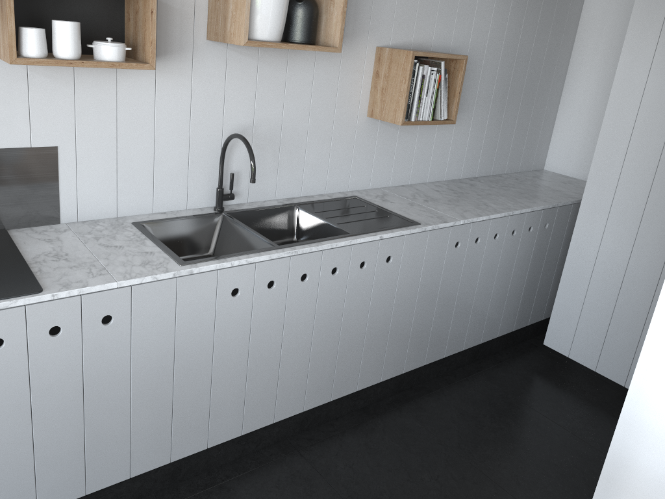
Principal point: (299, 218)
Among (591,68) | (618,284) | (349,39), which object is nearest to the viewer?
(349,39)

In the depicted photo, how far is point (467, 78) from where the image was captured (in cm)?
328

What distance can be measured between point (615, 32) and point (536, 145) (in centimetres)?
83

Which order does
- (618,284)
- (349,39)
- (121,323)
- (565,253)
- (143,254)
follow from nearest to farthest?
(121,323)
(143,254)
(349,39)
(618,284)
(565,253)

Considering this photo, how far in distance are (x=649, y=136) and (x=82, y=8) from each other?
2525mm

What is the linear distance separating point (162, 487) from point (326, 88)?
183 centimetres

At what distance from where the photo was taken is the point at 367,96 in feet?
9.45

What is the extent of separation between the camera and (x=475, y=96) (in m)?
3.38

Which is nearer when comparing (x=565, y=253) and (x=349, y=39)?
(x=349, y=39)

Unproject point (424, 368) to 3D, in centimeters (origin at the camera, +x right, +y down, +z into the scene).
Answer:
(64, 76, 293)

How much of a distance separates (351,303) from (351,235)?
302 millimetres

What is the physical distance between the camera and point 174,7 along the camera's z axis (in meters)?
2.17

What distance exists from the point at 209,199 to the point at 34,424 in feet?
3.71

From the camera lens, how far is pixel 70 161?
2122 mm

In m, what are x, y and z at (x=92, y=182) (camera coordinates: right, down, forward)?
(-0.79, -0.14, 2.20)

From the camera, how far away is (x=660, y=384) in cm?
164

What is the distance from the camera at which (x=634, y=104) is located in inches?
108

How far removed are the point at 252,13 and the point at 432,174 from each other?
165cm

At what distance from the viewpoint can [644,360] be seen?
1665 mm

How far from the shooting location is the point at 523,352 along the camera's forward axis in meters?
3.37

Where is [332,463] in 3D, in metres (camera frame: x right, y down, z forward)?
(0.14, 1.01, 2.36)

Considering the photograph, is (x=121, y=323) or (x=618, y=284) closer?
(x=121, y=323)

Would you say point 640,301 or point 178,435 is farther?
point 640,301
